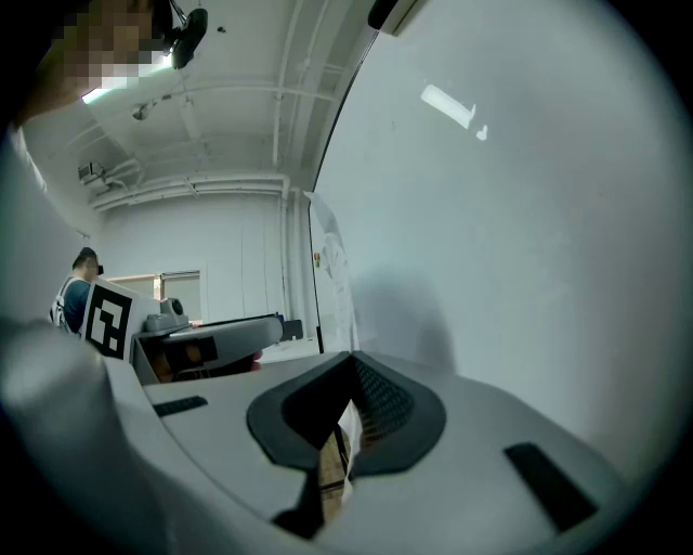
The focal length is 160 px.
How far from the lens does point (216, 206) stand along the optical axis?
1.926 m

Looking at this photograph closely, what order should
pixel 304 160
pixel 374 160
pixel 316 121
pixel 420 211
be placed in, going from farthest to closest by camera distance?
pixel 304 160
pixel 316 121
pixel 374 160
pixel 420 211

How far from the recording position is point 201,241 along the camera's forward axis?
178.9 centimetres

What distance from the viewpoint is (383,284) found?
20.5cm

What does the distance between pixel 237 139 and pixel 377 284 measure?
337.1 cm

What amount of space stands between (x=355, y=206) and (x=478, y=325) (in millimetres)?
242

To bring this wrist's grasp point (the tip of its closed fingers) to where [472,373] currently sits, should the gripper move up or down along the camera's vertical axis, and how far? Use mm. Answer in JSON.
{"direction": "down", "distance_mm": 21}

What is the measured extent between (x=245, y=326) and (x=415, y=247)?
166 mm

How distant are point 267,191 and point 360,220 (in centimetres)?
257.5

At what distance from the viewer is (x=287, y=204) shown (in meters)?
2.312

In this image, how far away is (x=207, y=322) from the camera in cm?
164.0

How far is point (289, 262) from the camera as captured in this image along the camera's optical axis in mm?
2157

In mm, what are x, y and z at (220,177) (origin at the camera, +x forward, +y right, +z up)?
(1648, -1691, 1268)

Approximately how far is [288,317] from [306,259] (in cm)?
81.3

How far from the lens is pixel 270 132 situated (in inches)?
77.94

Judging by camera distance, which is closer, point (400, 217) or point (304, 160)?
point (400, 217)

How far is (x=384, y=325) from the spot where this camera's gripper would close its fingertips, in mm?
115

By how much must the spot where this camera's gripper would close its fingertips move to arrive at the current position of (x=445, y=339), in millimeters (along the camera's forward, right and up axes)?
(12, 88, -2)

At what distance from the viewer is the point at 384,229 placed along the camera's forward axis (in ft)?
0.634

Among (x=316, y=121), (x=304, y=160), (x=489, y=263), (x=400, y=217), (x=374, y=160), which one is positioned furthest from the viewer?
(x=304, y=160)

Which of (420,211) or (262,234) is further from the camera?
(262,234)

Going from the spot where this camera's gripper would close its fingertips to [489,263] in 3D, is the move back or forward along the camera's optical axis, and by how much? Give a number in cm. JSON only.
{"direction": "back", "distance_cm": 2.1}

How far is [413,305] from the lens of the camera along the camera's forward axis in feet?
0.512

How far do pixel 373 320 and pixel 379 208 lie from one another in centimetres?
15.7

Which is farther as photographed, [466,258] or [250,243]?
[250,243]

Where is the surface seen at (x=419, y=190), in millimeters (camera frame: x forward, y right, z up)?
(136, 66, 77)

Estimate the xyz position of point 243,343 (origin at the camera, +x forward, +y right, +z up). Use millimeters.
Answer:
(115, -86, -58)
